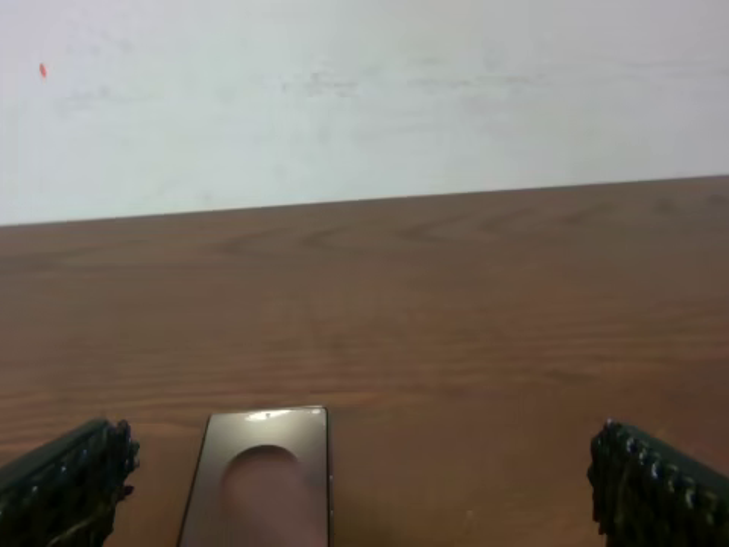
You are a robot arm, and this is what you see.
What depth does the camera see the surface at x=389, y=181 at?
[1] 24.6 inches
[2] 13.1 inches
1

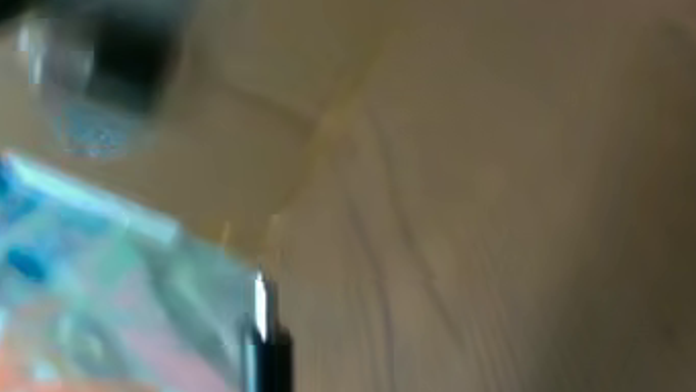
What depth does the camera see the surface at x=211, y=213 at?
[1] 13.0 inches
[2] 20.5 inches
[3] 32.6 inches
3

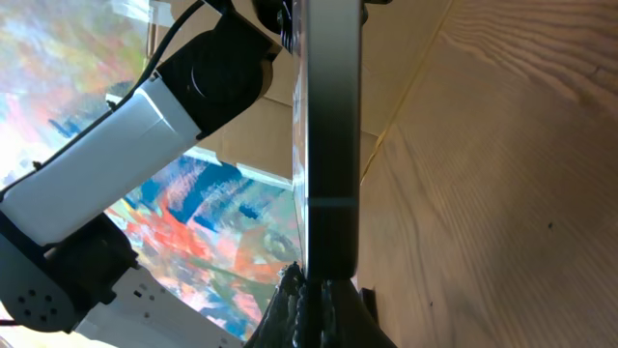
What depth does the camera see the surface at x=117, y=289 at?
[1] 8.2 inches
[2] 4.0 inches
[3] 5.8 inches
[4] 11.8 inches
4

